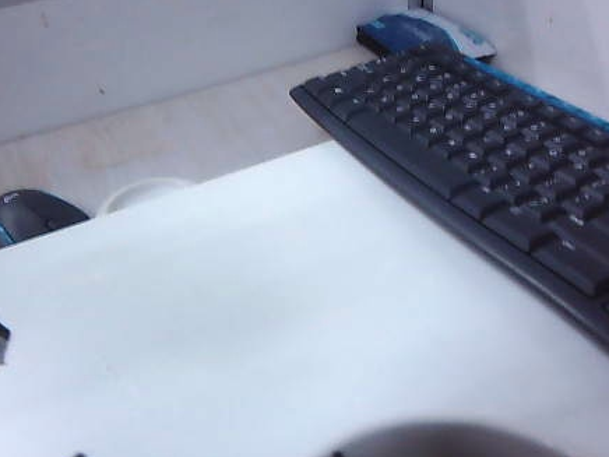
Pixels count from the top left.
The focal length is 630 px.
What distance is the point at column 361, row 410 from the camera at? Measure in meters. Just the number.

0.283

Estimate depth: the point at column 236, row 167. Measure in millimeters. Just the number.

519

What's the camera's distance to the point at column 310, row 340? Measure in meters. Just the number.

0.316

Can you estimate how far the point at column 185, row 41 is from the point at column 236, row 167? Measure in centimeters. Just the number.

16.6

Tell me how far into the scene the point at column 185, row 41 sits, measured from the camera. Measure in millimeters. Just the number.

604

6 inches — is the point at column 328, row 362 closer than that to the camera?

Nope.

